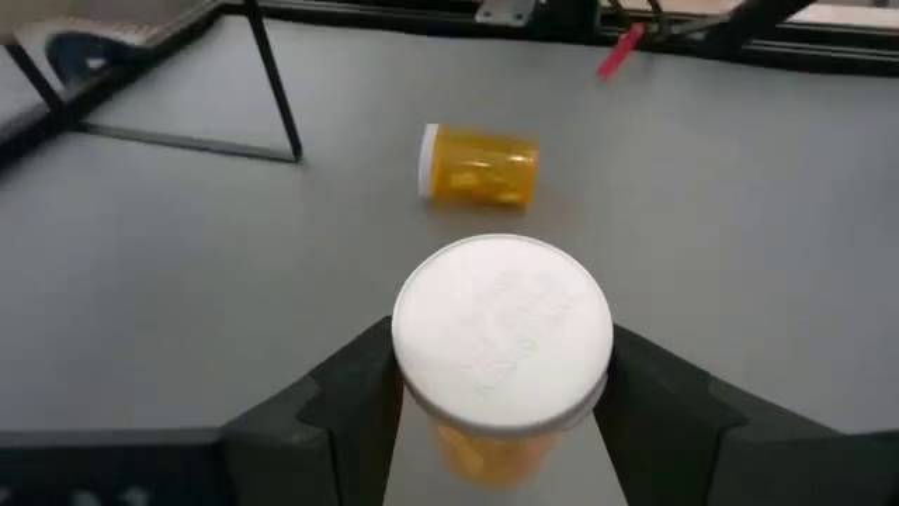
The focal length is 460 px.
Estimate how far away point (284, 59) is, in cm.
42.2
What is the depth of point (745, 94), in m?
0.366
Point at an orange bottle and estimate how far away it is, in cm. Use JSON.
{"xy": [502, 350], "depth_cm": 8.7}
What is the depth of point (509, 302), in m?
0.093
